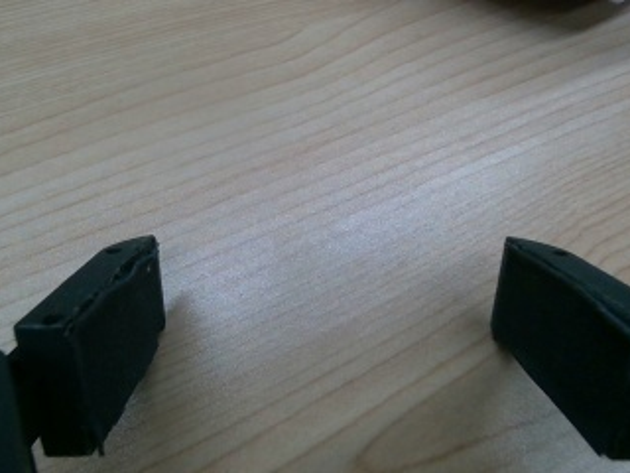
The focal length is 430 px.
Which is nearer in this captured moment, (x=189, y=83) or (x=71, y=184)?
(x=71, y=184)

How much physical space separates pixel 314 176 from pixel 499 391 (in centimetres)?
7.1

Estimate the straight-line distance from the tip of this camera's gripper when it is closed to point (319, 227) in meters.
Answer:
0.01

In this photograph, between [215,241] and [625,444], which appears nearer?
[625,444]

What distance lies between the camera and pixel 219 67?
0.14 meters

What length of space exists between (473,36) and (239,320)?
0.13m

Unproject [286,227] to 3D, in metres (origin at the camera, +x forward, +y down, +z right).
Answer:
(0.115, -0.002, -0.008)

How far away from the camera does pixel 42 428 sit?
61 millimetres

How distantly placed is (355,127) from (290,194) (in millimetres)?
32

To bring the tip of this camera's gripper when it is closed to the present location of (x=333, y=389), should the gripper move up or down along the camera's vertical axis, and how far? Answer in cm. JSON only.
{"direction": "down", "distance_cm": 2.7}

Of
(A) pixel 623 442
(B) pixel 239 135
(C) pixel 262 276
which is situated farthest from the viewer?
(B) pixel 239 135

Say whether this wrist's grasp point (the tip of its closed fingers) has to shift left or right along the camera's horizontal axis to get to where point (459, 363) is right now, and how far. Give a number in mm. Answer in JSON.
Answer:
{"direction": "right", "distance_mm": 31}

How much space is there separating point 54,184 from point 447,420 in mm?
119

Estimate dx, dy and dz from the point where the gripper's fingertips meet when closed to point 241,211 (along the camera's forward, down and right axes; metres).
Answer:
(0.003, -0.014, -0.022)

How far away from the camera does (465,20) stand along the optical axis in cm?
16.1

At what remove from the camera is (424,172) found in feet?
0.41

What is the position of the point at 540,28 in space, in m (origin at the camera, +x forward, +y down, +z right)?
(0.161, -0.076, 0.082)

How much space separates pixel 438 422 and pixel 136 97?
127 millimetres

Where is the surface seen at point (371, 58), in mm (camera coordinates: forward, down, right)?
(149, -62, 19)

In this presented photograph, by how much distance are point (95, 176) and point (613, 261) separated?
14.3 cm

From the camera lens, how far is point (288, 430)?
91mm

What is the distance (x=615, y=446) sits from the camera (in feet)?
0.21

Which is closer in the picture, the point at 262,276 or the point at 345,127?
the point at 262,276

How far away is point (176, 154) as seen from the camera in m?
0.12

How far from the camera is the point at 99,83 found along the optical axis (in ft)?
0.45

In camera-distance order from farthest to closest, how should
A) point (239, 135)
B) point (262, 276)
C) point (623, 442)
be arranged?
point (239, 135), point (262, 276), point (623, 442)

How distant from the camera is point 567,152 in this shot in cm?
13.3
